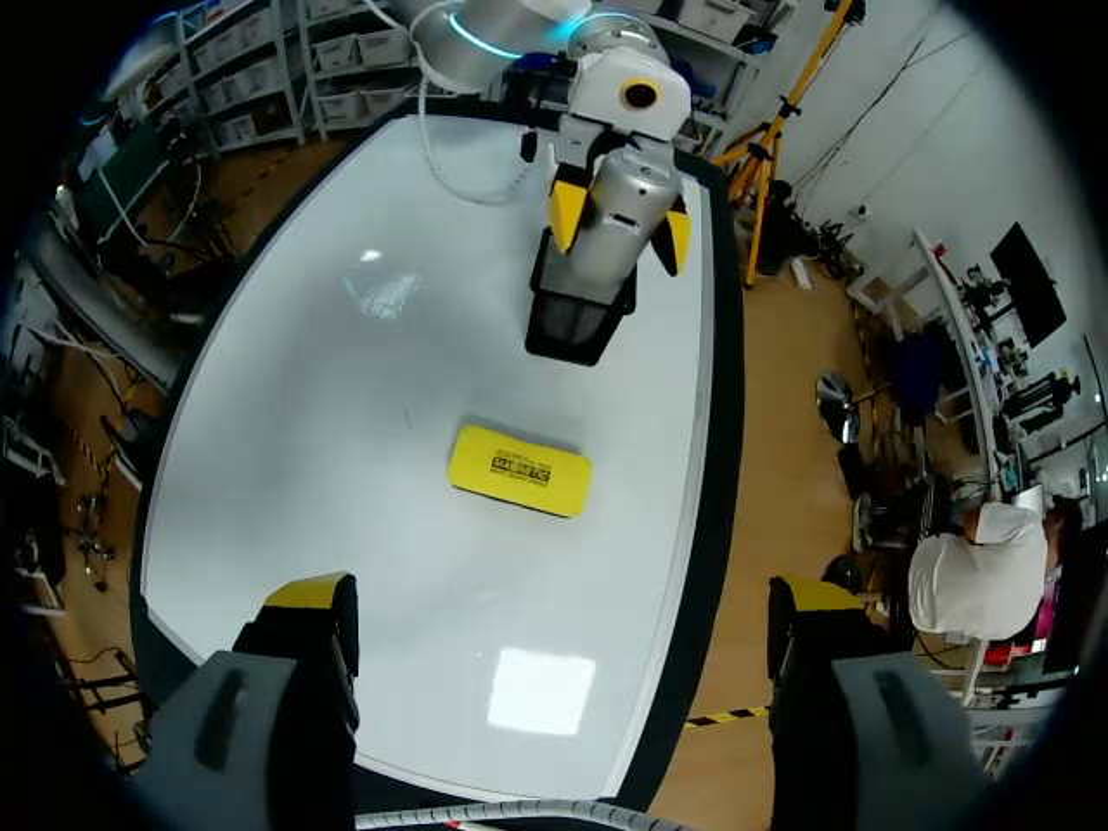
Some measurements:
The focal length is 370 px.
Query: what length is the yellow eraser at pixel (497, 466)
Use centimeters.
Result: 10.8 cm
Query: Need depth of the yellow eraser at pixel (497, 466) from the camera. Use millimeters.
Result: 275 mm
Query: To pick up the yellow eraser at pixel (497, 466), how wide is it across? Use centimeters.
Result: 4.5 cm
